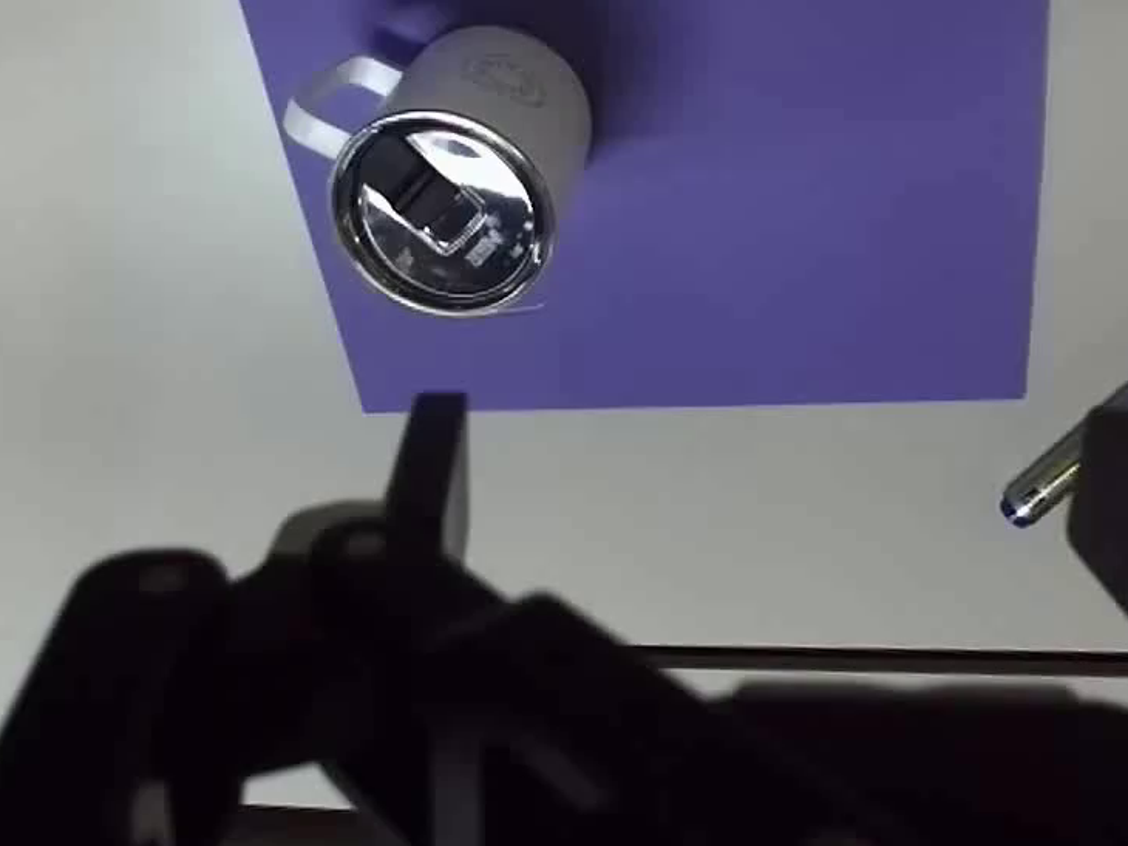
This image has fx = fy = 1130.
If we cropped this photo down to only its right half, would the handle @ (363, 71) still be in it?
no
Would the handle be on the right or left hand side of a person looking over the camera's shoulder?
left
